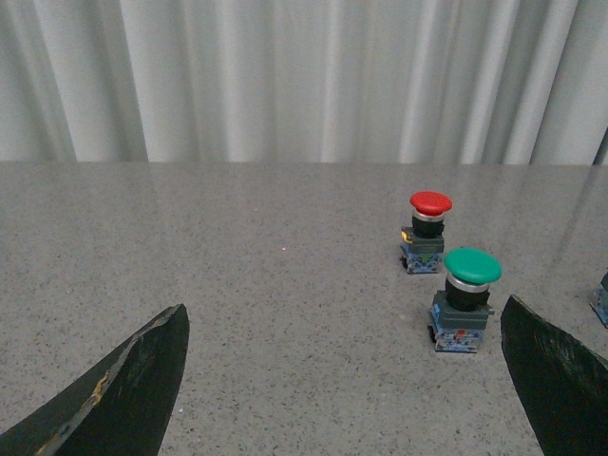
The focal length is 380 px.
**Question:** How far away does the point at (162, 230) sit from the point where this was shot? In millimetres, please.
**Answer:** 454 mm

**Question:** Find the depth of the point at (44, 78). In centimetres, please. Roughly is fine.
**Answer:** 63 cm

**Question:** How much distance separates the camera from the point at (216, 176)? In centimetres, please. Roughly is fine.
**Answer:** 63 cm

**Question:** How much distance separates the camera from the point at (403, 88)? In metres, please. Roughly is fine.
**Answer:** 0.62 m

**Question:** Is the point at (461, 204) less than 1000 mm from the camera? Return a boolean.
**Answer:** True

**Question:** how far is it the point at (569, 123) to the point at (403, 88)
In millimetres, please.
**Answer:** 286 mm

